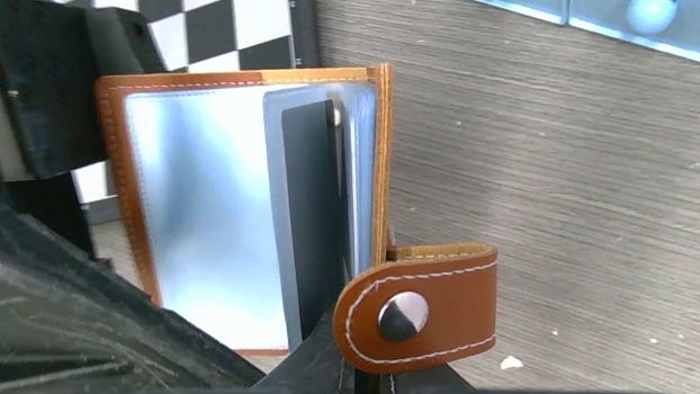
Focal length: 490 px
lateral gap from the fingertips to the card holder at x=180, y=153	60 millimeters to the left
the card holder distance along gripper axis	39 millimeters
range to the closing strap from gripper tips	65 millimeters
